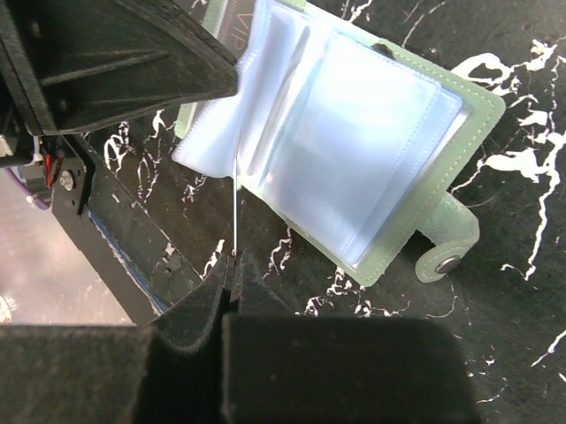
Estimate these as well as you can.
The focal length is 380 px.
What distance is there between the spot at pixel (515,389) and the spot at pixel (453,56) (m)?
0.146
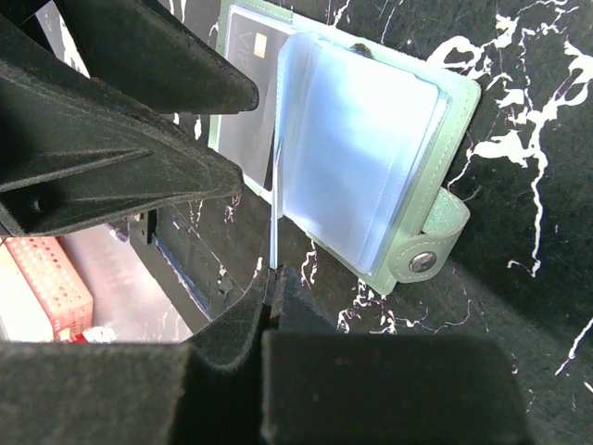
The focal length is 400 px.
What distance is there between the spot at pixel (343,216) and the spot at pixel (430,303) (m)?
0.057
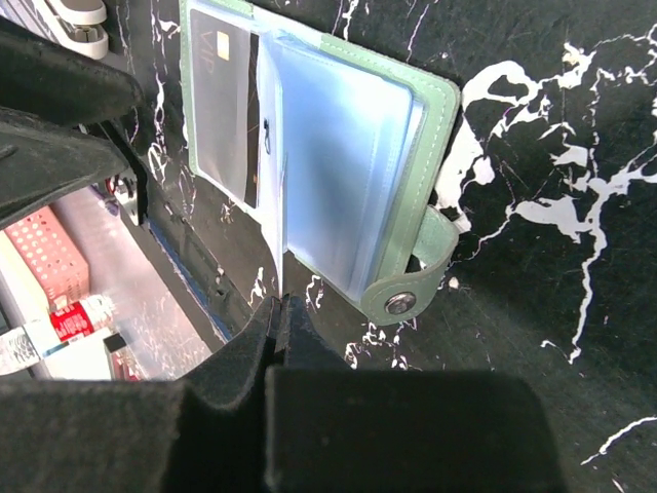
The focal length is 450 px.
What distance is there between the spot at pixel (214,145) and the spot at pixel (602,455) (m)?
0.212
